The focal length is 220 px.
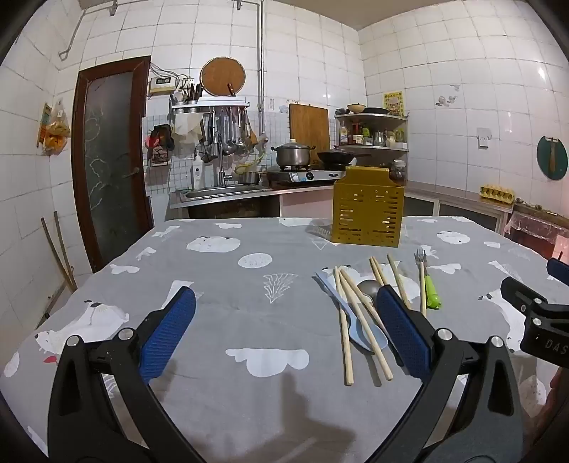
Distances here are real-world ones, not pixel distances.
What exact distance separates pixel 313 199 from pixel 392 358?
1.314m

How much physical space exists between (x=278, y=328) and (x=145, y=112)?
1696 millimetres

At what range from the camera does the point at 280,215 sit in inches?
51.83

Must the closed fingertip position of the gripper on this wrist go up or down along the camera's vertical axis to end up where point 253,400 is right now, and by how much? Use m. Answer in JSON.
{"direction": "down", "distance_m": 0.107}

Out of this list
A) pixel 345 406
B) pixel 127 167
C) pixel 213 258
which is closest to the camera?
pixel 345 406

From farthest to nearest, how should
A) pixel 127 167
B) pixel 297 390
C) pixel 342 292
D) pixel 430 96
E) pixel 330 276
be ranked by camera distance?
1. pixel 430 96
2. pixel 127 167
3. pixel 330 276
4. pixel 342 292
5. pixel 297 390

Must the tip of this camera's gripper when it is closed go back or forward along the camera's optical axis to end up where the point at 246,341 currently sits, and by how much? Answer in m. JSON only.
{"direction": "forward", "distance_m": 0.076}

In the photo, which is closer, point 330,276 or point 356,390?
point 356,390

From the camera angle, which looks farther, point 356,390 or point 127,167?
point 127,167

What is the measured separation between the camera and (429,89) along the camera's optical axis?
144.7 centimetres

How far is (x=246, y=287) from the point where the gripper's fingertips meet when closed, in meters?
0.195

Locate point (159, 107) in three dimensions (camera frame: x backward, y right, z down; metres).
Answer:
(-1.246, -0.916, -0.877)

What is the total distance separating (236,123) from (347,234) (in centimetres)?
143.2

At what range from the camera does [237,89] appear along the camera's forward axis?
1477 mm

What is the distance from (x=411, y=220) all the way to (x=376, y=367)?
54.0 cm

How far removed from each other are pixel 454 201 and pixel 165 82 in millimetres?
2167

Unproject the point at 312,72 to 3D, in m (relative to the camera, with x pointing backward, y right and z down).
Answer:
(-1.756, 0.274, -1.508)

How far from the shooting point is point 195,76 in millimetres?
1300

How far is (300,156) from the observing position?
1468 mm

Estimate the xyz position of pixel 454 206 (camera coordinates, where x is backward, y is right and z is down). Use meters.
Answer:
(-1.130, 1.122, -0.133)

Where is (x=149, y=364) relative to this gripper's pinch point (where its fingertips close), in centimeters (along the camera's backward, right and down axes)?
(7.5, -4.8, 1.4)

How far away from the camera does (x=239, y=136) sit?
1.568m

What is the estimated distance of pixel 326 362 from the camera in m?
0.177

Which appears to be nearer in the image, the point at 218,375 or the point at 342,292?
the point at 218,375

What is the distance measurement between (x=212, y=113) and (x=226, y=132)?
18.4 cm

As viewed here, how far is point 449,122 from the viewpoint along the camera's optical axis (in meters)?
1.388

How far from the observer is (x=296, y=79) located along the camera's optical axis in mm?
1704
